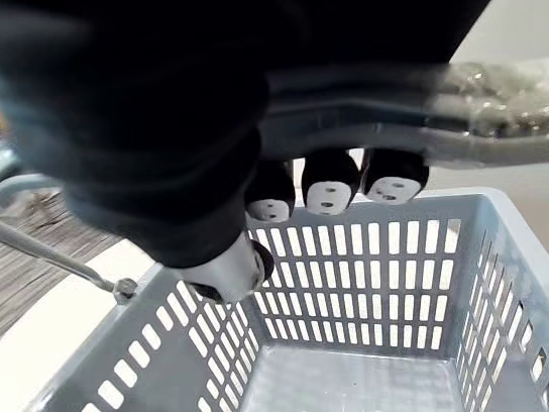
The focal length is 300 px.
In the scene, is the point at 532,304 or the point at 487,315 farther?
the point at 487,315

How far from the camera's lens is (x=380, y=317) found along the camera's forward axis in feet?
0.973

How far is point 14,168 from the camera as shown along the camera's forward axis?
0.324ft

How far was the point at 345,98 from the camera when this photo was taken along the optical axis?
76mm

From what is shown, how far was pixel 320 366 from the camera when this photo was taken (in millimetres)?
318

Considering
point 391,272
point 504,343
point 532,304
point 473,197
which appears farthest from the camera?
point 391,272

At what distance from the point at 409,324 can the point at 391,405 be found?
74mm

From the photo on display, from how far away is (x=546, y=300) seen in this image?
0.131 meters

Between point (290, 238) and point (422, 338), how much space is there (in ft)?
0.529

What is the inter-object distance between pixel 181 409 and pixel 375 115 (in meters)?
0.243

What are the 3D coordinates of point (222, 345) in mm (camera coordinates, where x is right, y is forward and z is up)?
(-48, 276, -130)

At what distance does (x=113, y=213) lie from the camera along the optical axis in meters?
0.063

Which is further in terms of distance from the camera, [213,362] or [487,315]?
[213,362]

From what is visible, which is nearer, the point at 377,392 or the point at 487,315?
the point at 487,315

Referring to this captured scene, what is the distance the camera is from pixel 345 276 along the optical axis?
290 mm

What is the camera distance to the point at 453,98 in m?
0.076

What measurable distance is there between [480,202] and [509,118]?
0.554ft

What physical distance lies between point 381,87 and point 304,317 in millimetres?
292

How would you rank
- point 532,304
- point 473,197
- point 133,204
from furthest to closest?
1. point 473,197
2. point 532,304
3. point 133,204

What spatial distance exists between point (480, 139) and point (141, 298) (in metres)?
0.199

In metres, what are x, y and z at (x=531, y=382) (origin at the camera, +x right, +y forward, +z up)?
(0.121, 0.141, -0.083)

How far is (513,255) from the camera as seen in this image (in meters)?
0.171

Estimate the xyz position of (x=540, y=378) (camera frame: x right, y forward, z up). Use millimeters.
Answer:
(118, 132, -77)
